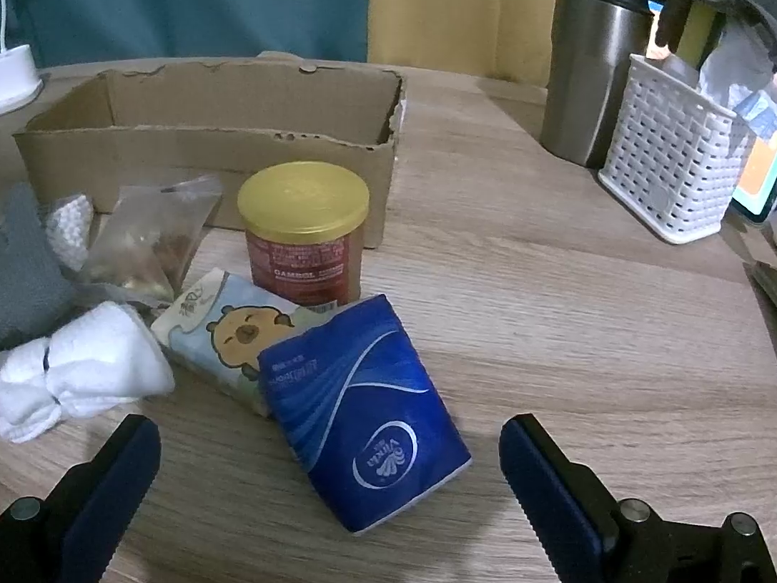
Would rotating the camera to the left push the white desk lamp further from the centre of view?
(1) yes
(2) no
2

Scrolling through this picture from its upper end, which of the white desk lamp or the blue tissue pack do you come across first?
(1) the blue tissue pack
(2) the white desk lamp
2

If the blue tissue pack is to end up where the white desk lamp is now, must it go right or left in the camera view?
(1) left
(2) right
1

